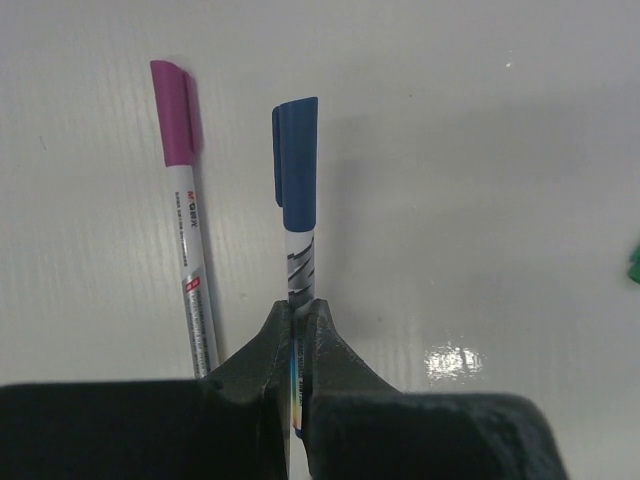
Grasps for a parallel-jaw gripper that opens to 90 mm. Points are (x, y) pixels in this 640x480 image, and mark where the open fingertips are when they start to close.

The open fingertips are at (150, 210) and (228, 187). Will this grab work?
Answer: Yes

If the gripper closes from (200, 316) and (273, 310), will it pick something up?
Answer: No

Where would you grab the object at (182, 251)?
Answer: [[153, 224], [227, 216]]

